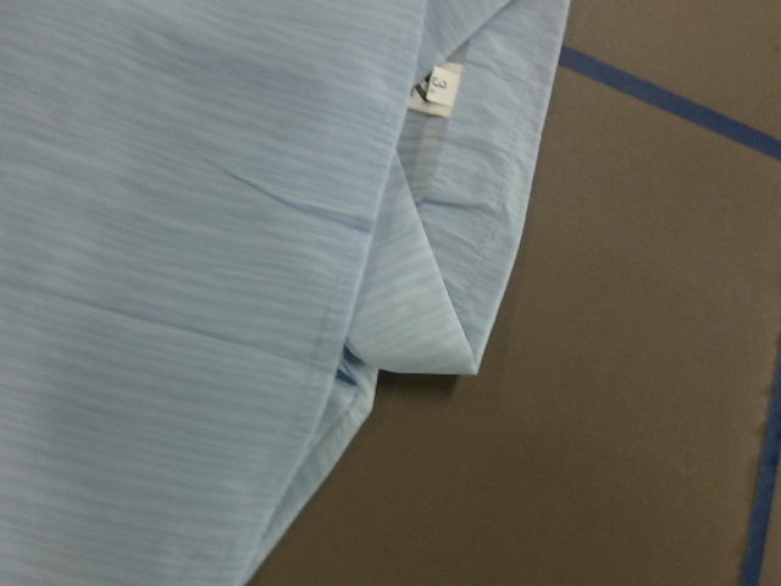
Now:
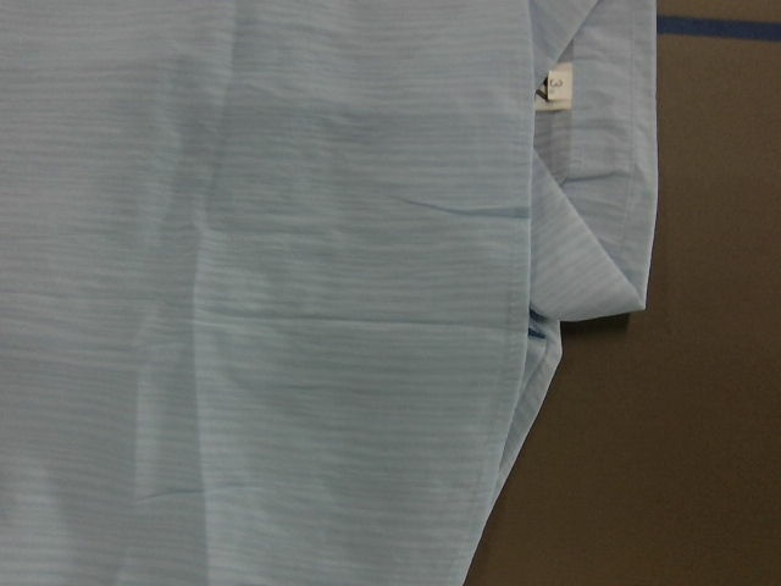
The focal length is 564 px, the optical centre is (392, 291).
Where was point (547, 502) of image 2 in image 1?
out of view
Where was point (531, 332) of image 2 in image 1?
[340, 375]
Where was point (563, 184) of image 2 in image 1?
[419, 204]
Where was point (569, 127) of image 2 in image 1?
[442, 139]
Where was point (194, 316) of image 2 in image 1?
out of view
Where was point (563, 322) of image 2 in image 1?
[382, 371]
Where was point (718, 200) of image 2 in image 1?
[578, 266]
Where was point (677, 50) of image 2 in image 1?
[574, 90]
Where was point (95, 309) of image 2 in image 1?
out of view
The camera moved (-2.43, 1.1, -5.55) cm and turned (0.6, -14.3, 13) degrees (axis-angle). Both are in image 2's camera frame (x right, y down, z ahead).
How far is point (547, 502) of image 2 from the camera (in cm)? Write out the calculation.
In image 1: out of view, so can't triangulate
Estimated depth ≈ 25.1 cm
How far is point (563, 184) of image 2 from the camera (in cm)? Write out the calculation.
In image 1: (419, 204)
Lens distortion: small
Without the rotation = (419, 204) rotated by (-0.6, 14.3, -13) degrees = (543, 186)
Shift in x = 543 − 563 = -20 px
Pixels from centre = 543 − 392 = 151 px
Depth = (focal length × move right − pixels from centre × move ahead) ÷ shift = (564 × (-2.43) − 151 × (-5.55)) ÷ (-20) = (-1370.52 − (-838.05)) ÷ (-20) = -532.47 ÷ (-20) = 26.6 cm
